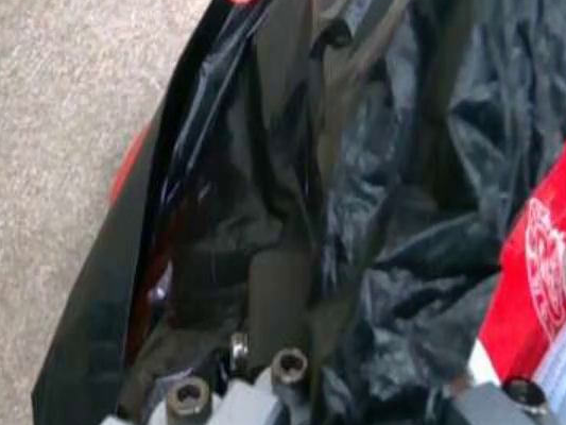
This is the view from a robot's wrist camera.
What's the depth of the surface at column 19, row 394 in this frame, in m? Digits only.
0.295
What's the distance from my viewpoint to the surface at column 41, row 185, in m? Digits only.
0.312
Please determine whether the surface at column 140, row 27 is closer to the camera than the surface at column 1, row 7. Answer yes or no.
No.
what depth is the surface at column 85, row 203 at
Report lengths in m. Digits only.
0.326
What's the distance from my viewpoint to the surface at column 61, row 278, in m? Digits only.
0.312
